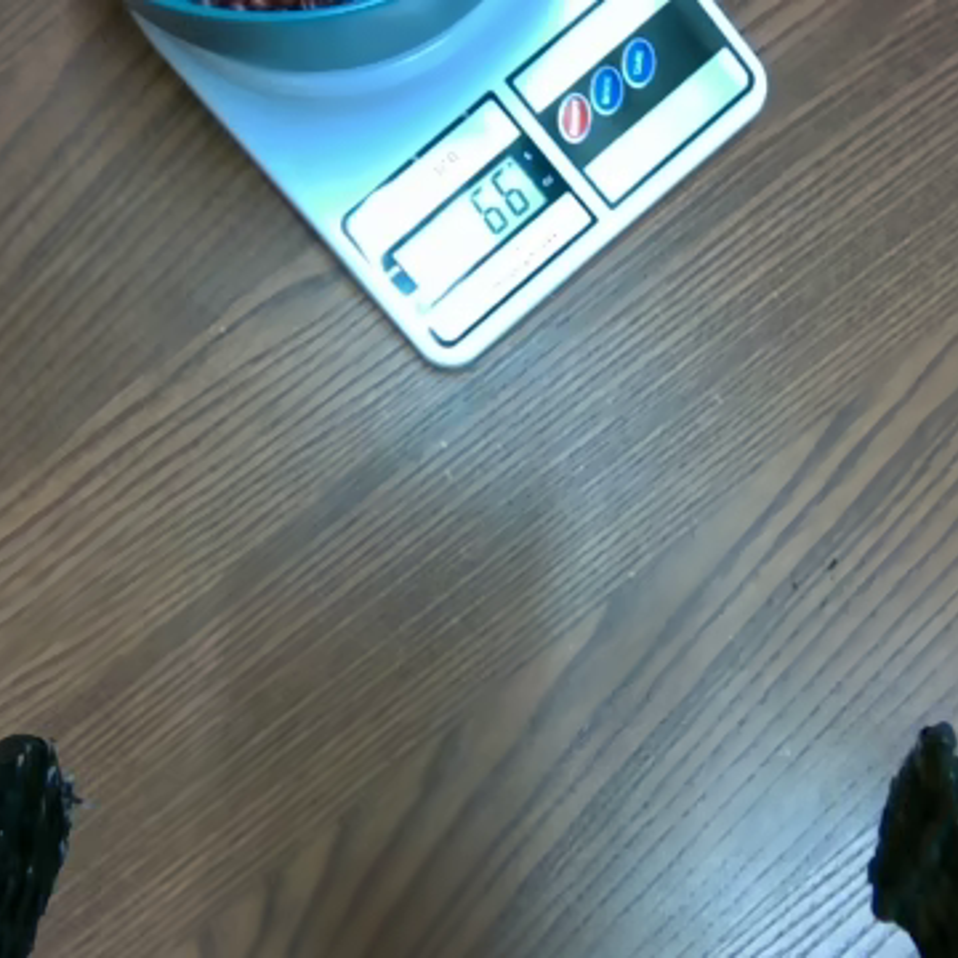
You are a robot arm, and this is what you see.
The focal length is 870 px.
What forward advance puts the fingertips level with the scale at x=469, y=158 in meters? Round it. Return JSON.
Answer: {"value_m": 0.23}
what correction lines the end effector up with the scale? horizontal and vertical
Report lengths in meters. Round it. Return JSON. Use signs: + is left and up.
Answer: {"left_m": 0.01, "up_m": 0.04}
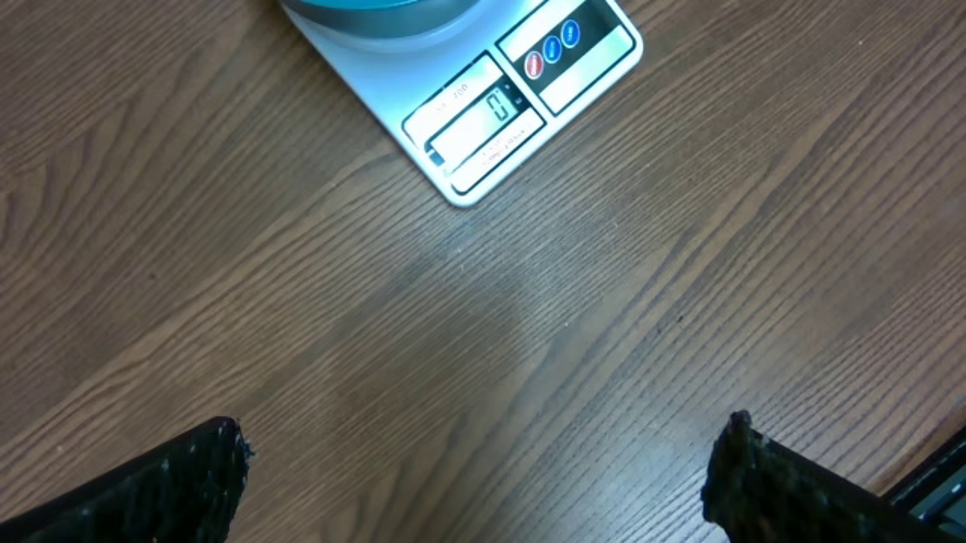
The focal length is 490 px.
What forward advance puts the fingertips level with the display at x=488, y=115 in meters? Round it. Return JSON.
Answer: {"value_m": 0.23}
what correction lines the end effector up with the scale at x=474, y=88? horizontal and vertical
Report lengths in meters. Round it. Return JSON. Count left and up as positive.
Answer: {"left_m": 0.01, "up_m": 0.04}
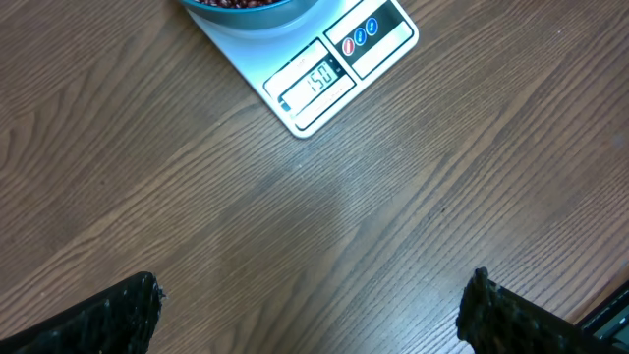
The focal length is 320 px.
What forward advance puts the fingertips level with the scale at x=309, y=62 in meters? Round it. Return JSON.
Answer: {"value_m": 0.23}
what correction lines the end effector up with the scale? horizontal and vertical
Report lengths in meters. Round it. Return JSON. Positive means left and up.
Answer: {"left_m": 0.01, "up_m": 0.04}
